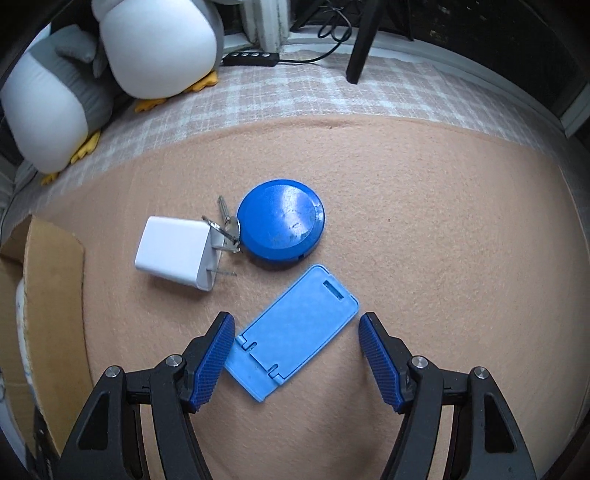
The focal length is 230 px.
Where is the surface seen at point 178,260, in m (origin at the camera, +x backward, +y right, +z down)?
(-0.109, -0.062, 0.002)

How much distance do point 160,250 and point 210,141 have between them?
10.0cm

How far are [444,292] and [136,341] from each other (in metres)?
0.207

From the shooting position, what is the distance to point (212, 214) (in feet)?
0.460

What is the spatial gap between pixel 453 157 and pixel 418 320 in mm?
146

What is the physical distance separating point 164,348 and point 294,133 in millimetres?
177

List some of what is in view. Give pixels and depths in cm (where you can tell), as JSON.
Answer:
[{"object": "round dark blue case", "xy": [281, 220], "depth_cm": 12.3}, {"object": "power strip", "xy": [251, 58]}, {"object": "stand leg", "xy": [363, 41]}, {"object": "white charger plug", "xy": [177, 253], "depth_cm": 11.0}, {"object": "light blue phone stand", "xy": [295, 332], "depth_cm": 11.6}]

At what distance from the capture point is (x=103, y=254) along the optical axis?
0.443 ft

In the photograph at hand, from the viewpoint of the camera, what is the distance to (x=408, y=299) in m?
0.124

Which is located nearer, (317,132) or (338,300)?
(338,300)

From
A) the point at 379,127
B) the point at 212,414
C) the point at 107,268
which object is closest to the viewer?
the point at 212,414

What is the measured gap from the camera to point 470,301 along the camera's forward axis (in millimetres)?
122

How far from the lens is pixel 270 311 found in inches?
4.69

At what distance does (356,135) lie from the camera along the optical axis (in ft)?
0.510

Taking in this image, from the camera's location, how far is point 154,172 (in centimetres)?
15.2

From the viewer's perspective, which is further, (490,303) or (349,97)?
(349,97)

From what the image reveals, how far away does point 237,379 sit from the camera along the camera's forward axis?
4.24 inches

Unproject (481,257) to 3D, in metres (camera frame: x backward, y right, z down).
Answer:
(-0.129, 0.139, 0.000)
